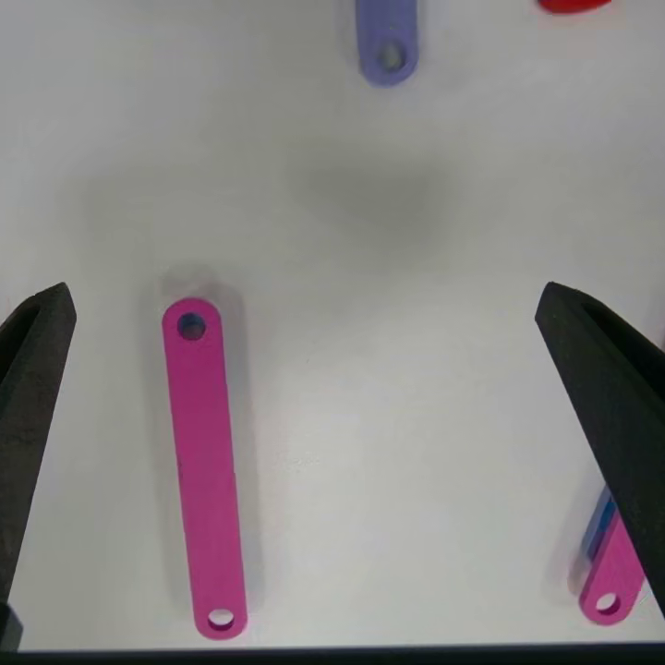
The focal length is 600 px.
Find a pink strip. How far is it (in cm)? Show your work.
Position in the image: (191, 324)
Opposite edges: (178, 471), (233, 466)
Size in the image = √((233 − 178)² + (471 − 466)²) = 55 px
Physical size ≈ 1.9 cm
Distance = focal length × physical size ÷ size in the image = 600 × 1.9 ÷ 55 = 20.7 cm
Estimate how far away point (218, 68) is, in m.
0.193
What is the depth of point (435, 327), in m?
0.212
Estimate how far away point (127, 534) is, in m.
0.224
